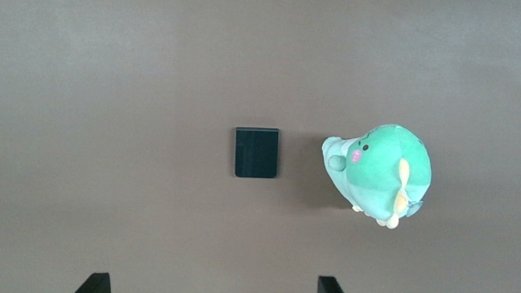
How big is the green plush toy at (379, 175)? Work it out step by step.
Real span ≈ 12.7 cm
Edges: (370, 131), (391, 228)
Apparent span = √((391 − 370)² + (228 − 131)²) = 99 px
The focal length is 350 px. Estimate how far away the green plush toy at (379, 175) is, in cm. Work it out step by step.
Depth = focal length × real span / apparent span = 350 × 12.7 / 99 = 44.9 cm
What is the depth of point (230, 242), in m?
0.63
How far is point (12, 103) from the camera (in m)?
0.59
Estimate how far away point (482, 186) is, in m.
0.61
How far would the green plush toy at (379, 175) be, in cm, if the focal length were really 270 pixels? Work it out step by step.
Depth = focal length × real span / apparent span = 270 × 12.7 / 99 = 34.6 cm
